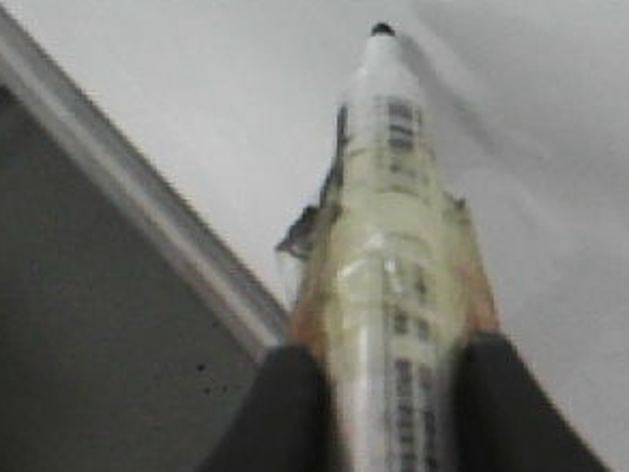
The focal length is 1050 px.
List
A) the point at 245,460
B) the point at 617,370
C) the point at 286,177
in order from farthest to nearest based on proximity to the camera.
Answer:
the point at 286,177 → the point at 617,370 → the point at 245,460

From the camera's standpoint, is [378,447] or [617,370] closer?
[378,447]

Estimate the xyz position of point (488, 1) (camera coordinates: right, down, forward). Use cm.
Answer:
(2.9, -3.9, 17.0)

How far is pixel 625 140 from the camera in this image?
0.162 metres

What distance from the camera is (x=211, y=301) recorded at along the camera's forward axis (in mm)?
266

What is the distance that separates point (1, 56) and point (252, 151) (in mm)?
98

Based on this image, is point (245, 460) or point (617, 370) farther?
point (617, 370)

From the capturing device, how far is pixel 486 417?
0.315 ft

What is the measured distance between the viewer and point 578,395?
0.641 feet

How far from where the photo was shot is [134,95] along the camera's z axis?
0.862 feet

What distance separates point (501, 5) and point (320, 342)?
0.252 feet

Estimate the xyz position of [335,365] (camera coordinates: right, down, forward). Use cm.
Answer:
(0.2, 1.4, 11.3)

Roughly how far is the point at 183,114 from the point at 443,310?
14.3 cm

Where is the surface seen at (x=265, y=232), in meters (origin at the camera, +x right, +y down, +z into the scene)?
(-0.011, -0.001, 0.247)

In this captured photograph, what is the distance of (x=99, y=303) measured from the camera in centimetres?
119.6

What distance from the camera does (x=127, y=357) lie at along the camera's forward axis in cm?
117.1

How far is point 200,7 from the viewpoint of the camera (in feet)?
0.748

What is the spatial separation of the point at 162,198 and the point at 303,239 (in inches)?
4.86

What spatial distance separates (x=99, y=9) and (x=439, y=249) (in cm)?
15.6

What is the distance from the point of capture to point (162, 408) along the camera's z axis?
1.147 meters

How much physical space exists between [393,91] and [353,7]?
0.152 ft

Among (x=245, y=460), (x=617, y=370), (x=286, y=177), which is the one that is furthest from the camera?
(x=286, y=177)

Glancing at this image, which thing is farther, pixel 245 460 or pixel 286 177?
pixel 286 177
